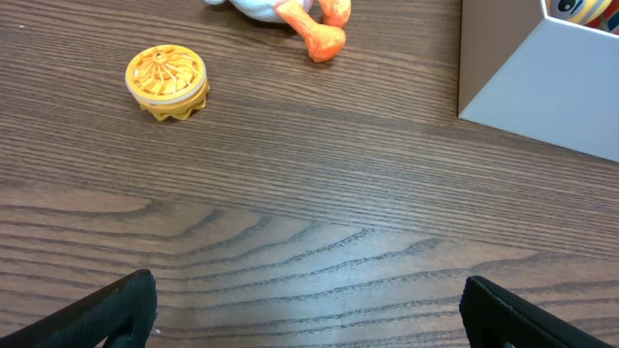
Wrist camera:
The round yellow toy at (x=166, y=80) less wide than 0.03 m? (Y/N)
N
